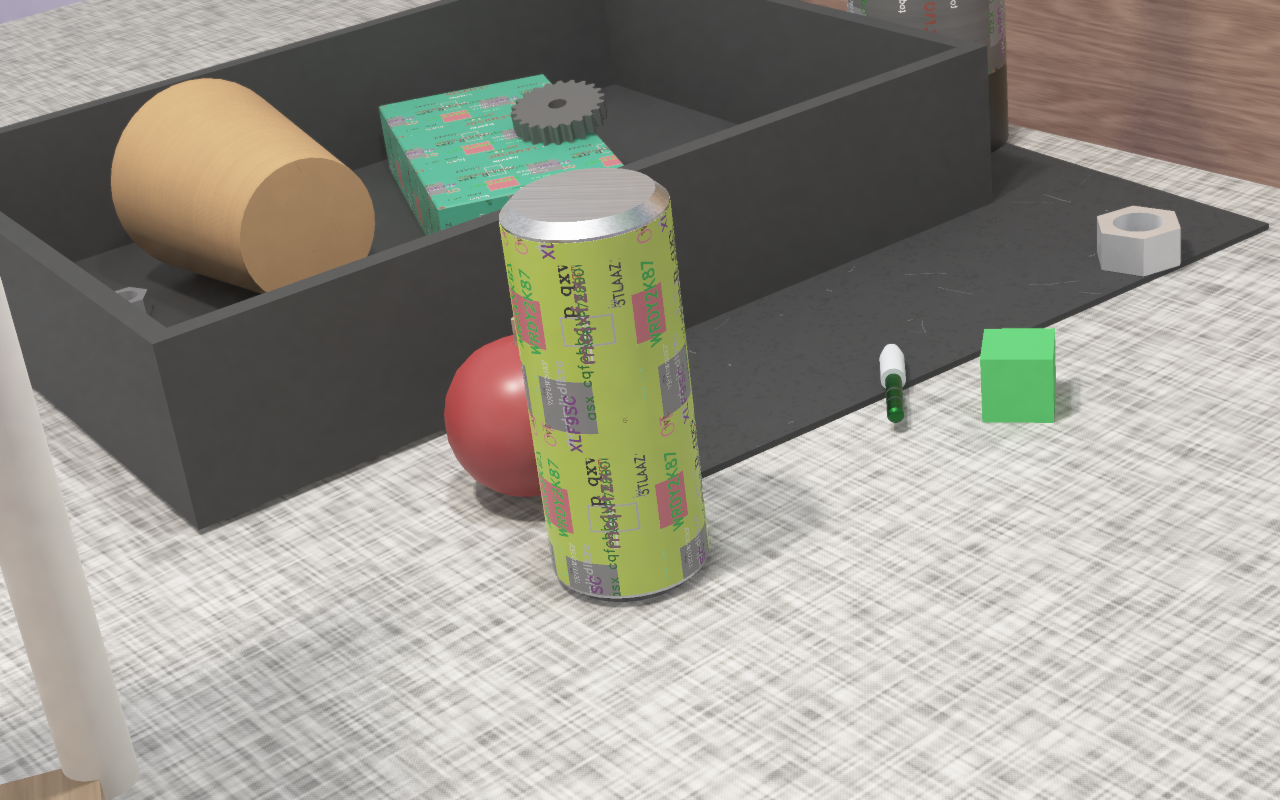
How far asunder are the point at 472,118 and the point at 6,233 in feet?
0.857

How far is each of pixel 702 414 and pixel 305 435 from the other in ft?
0.490

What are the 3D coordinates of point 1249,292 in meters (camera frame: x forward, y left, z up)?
(0.796, -0.247, 0.044)

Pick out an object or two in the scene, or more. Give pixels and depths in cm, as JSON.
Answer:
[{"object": "plug", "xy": [893, 381], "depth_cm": 73.7}, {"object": "cup", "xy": [236, 189], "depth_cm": 82.2}]

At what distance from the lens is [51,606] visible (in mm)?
547

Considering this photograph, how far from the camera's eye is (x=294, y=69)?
99.8cm

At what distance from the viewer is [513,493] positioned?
693 mm

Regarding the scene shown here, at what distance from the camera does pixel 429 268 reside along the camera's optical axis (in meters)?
0.735

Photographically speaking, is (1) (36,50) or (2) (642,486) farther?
(1) (36,50)

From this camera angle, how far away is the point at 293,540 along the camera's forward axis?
703 millimetres

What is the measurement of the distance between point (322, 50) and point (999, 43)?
1.117 feet

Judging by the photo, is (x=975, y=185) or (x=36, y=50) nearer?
(x=975, y=185)

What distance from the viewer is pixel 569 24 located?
1087 mm

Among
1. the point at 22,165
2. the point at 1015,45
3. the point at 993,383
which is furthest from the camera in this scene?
the point at 1015,45

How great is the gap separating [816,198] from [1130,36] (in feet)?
1.615

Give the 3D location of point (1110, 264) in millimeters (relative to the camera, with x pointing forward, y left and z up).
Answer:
(820, -197, 57)

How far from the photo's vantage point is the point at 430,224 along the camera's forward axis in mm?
908

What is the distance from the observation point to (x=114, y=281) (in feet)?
3.057
